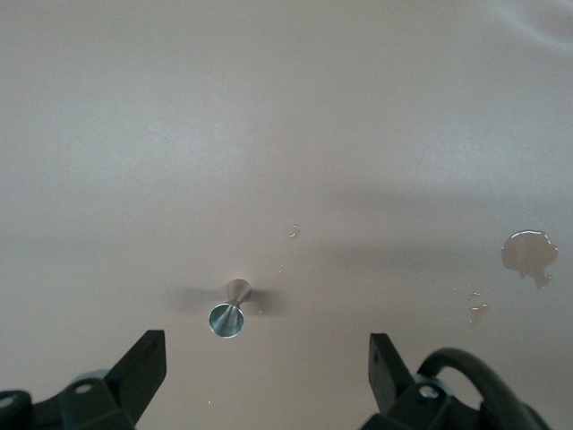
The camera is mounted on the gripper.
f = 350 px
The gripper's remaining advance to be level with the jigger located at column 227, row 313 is 310 millimetres.
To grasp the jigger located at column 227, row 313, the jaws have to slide left.
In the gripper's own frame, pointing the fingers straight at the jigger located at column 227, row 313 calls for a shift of 75 millimetres left and 96 millimetres down.
